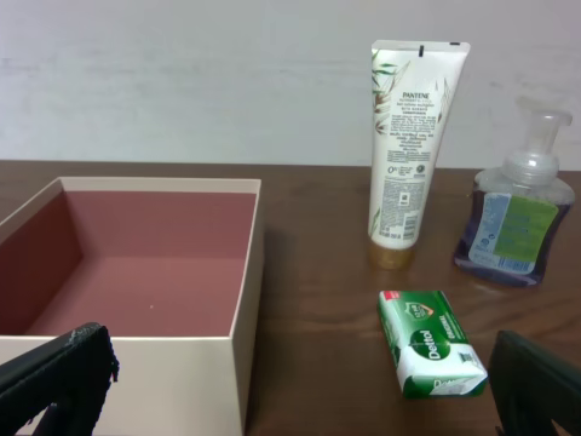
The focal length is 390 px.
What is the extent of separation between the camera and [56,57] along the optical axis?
1.810 feet

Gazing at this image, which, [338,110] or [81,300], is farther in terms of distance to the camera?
[338,110]

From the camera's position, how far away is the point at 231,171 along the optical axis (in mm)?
600

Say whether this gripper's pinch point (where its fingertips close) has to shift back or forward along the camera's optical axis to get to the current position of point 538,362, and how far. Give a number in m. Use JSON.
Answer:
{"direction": "back", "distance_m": 0.019}

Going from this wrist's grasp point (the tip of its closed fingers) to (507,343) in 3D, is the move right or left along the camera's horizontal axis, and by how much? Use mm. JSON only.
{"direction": "right", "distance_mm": 48}

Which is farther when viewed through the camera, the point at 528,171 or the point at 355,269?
the point at 355,269

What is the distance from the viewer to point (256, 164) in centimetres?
62.7

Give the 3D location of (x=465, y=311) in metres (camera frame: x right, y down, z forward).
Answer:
(0.155, 0.083, 0.344)

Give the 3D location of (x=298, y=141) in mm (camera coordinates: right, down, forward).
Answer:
(12, -119, 607)

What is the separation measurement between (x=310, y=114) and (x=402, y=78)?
0.916ft

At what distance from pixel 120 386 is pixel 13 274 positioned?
161mm

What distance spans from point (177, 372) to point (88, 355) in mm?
131

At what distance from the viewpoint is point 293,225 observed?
0.47 meters

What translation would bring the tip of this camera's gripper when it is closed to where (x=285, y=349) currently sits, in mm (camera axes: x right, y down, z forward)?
(-5, 69, 213)

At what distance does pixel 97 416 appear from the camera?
0.299 ft

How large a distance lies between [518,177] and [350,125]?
30.4 cm

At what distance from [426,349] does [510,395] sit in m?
0.20

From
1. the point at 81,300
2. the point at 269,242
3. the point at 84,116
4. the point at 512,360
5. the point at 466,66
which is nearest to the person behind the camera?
the point at 512,360

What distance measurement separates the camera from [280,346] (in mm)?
310

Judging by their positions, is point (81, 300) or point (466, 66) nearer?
point (81, 300)

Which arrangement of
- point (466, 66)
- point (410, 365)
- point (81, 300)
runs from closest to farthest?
point (410, 365) → point (81, 300) → point (466, 66)

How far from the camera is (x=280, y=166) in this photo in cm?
62.0

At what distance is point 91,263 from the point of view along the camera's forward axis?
40.1 centimetres

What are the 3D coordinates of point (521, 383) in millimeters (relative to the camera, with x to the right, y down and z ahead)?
(48, 35, 81)

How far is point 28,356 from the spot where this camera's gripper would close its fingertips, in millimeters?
55

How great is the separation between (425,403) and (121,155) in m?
0.56

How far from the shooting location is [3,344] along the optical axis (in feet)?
0.65
